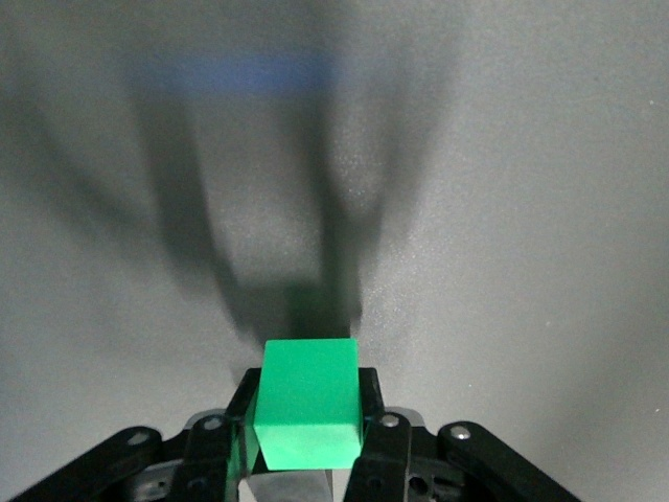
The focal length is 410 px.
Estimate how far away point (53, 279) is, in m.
0.14
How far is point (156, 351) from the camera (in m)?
0.17
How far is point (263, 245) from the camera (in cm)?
14.1
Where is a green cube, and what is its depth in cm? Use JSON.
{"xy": [307, 423], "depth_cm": 12.7}
